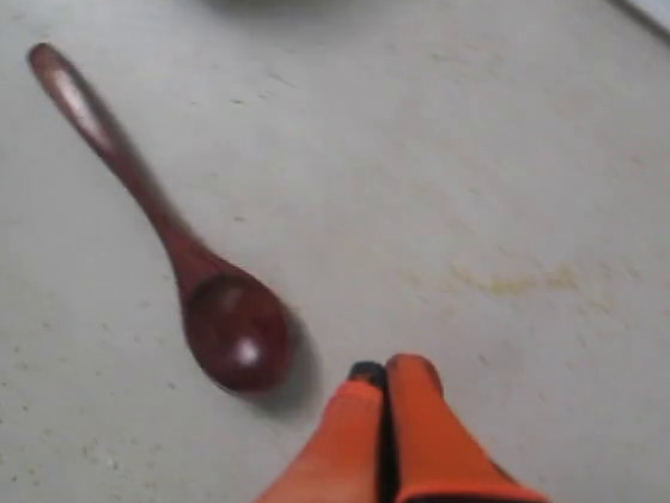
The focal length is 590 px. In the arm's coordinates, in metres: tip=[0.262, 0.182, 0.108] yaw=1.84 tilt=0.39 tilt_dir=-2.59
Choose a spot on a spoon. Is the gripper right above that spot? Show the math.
Spoon: at (235, 319)
Spot straight below the gripper: (413, 334)
Offset right in the picture ≈ -0.067 m
Offset up in the picture ≈ 0.007 m
Picture right, in the arm's axes = (cos(yaw), sin(yaw)) = (cos(1.84), sin(1.84)) = (-0.266, 0.964)
Picture up, in the arm's axes = (-sin(yaw), cos(yaw)) = (-0.964, -0.266)
Move = offset right × picture right + offset up × picture up = -0.067 × (-0.266, 0.964) + 0.007 × (-0.964, -0.266) = (0.011, -0.066) m
Target = tip + move = (0.262, 0.182) + (0.011, -0.066) = (0.273, 0.116) m
Distance to move = √(0.011² + (-0.066)²) = 0.067 m
Lined up (within 0.02 m)? 0.067 ≥ 0.02, so no
